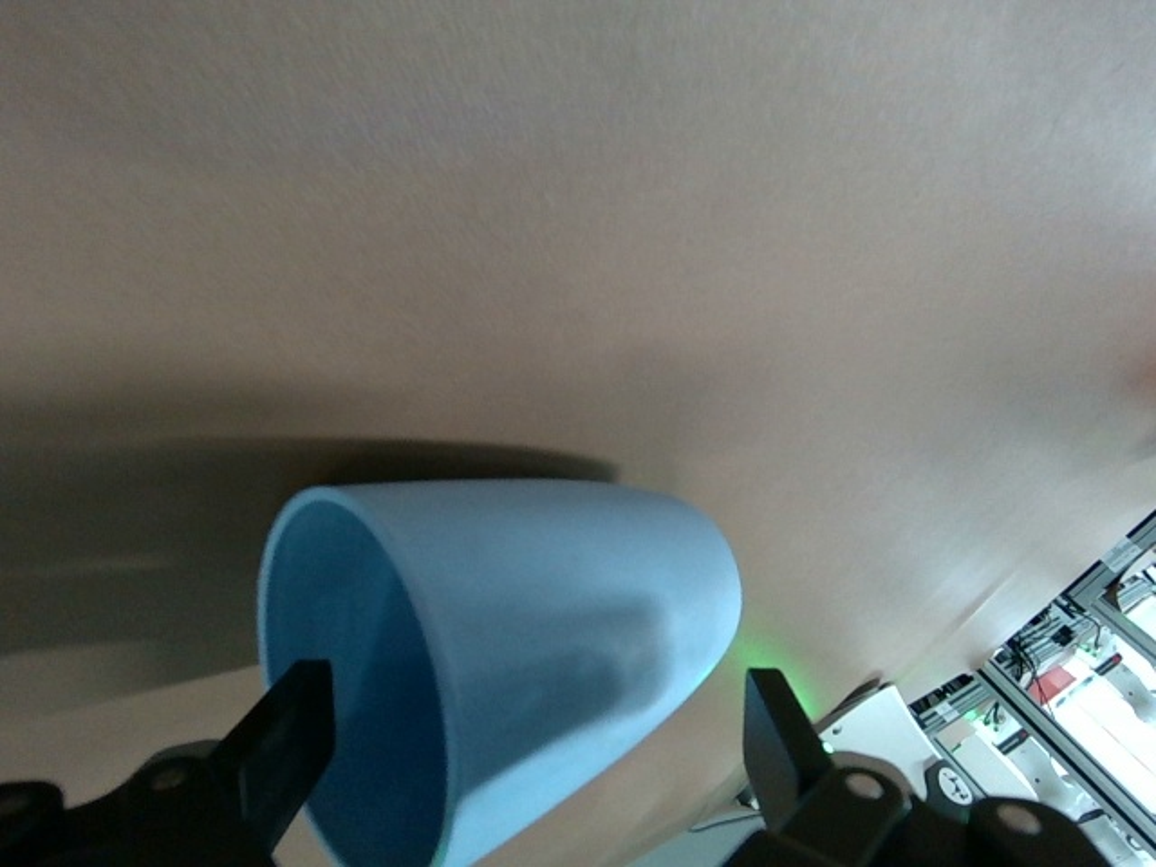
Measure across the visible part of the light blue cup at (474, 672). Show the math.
Actual size ~ 10.5 cm
Edges: (267, 676), (711, 668)
Apparent size = sqrt((711 - 267)**2 + (676 - 668)**2) = 444 px
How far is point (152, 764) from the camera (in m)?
0.106
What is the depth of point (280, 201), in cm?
11.0
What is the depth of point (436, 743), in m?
0.175
